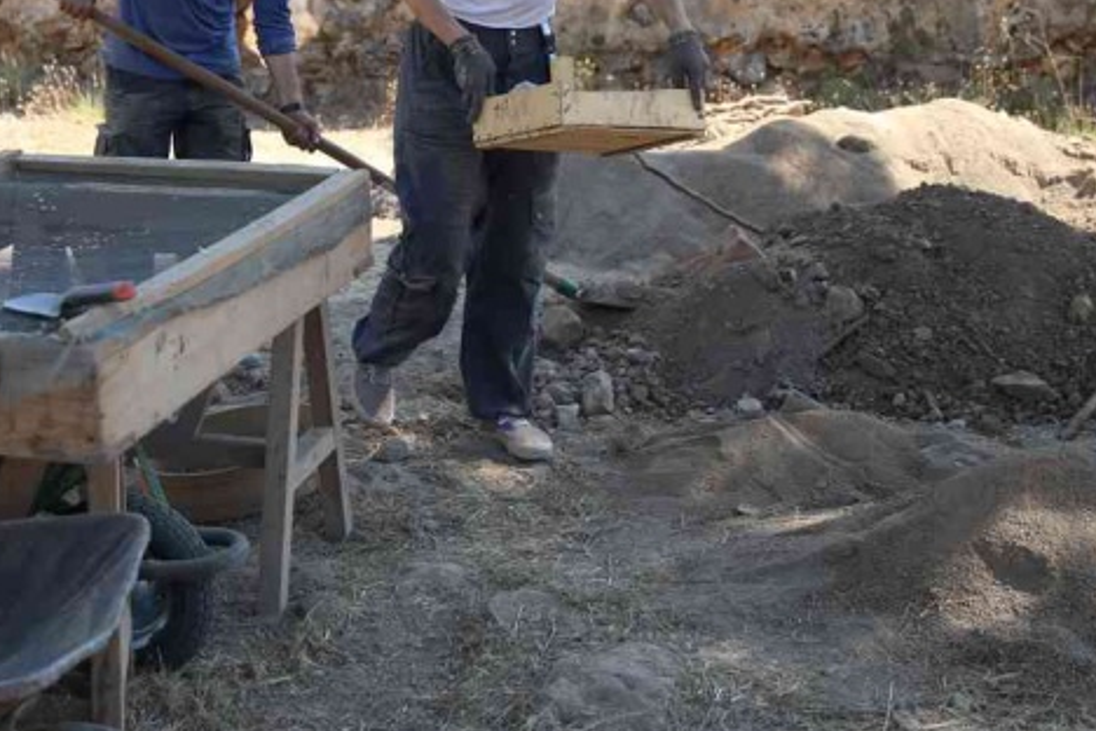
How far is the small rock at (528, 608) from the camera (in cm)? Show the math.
Edge pixels: (488, 613), (565, 603)
Physical size ~ 16.5 cm
Size in pixels = sqrt((565 - 488)**2 + (613 - 603)**2) = 78 px
Focal length ~ 1790 px
Depth = focal length * physical size / size in pixels = 1790 * 16.5 / 78 = 378.7 cm
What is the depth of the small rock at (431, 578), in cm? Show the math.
Edge pixels: (402, 577), (469, 582)
Physical size ~ 15.3 cm
Size in pixels = sqrt((469 - 402)**2 + (582 - 577)**2) = 67 px
Depth = focal length * physical size / size in pixels = 1790 * 15.3 / 67 = 408.8 cm
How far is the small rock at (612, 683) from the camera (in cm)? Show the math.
Edge pixels: (545, 688), (680, 677)
Physical size ~ 25.7 cm
Size in pixels = sqrt((680 - 545)**2 + (688 - 677)**2) = 135 px
Depth = focal length * physical size / size in pixels = 1790 * 25.7 / 135 = 340.8 cm
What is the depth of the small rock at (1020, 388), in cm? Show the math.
Edge pixels: (990, 380), (1059, 397)
Physical size ~ 21.4 cm
Size in pixels = sqrt((1059 - 990)**2 + (397 - 380)**2) = 71 px
Depth = focal length * physical size / size in pixels = 1790 * 21.4 / 71 = 539.5 cm
